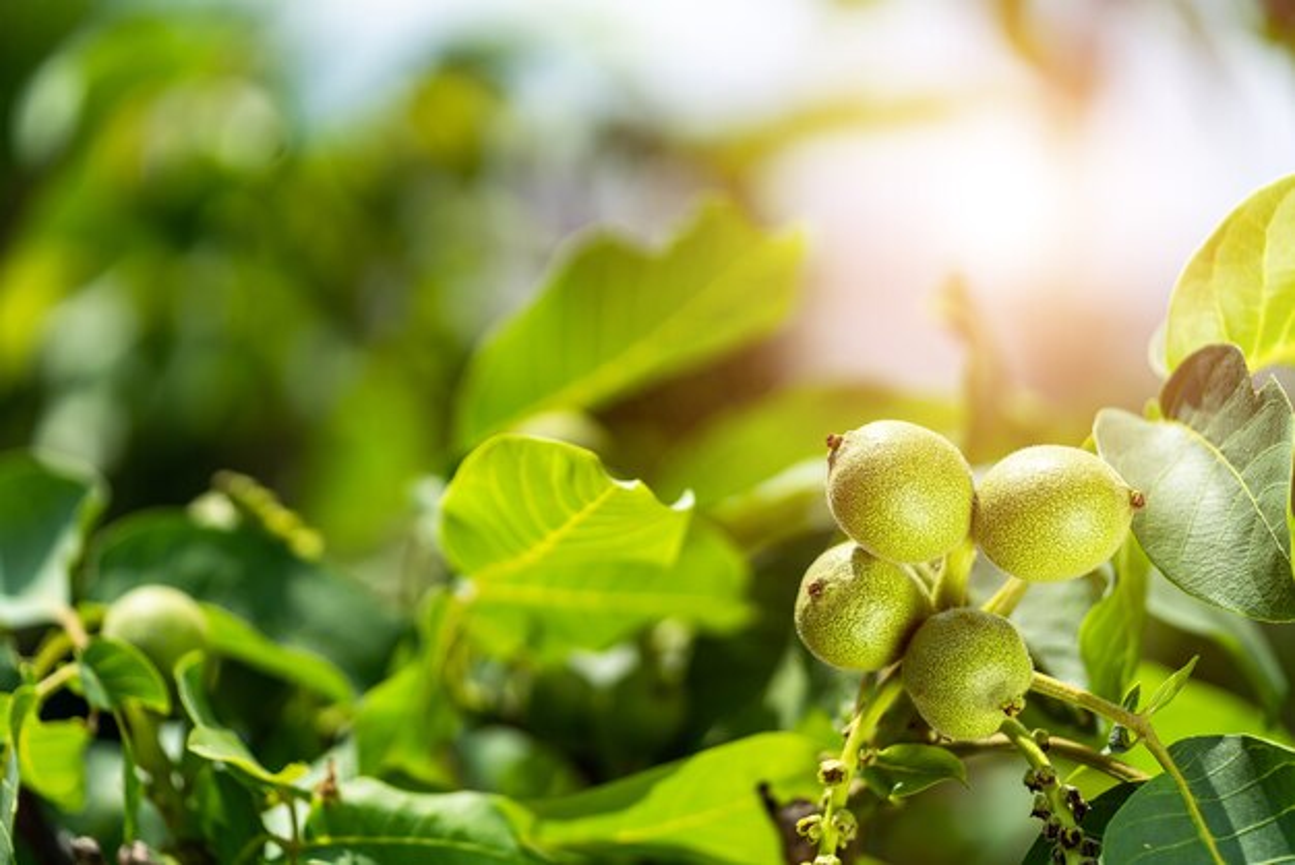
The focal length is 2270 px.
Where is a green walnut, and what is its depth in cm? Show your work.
Pixel: (1051, 512)
Endpoints: (973, 522), (1140, 501)
Apparent span = sqrt((1140 - 973)^2 + (522 - 501)^2) = 168 px
Physical span ≈ 3.8 cm
Distance = focal length * physical span / apparent span = 2270 * 3.8 / 168 = 51.3 cm
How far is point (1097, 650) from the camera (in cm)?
57.0
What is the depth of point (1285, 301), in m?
0.550
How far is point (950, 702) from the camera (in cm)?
50.2
